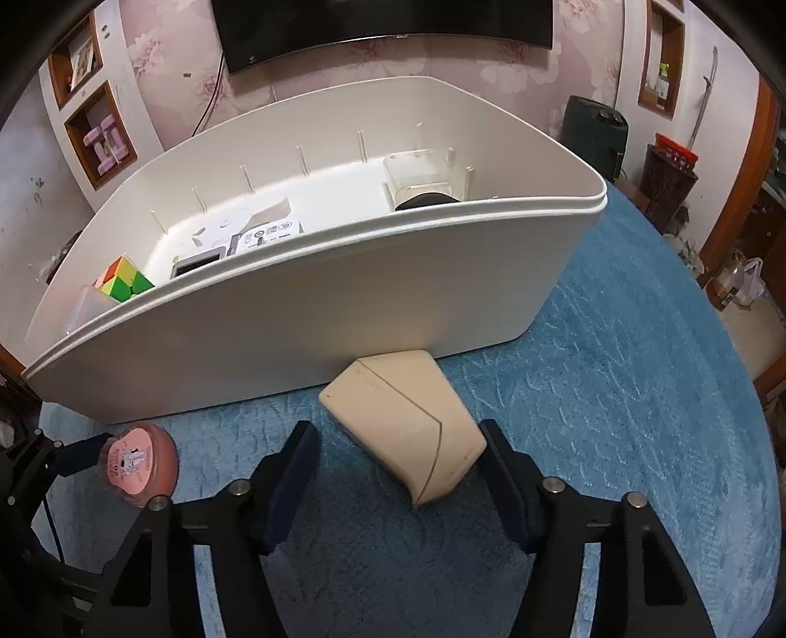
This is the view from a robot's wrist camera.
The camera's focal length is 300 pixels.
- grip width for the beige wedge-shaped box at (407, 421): 4 centimeters
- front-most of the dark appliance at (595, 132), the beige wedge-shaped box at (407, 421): the beige wedge-shaped box
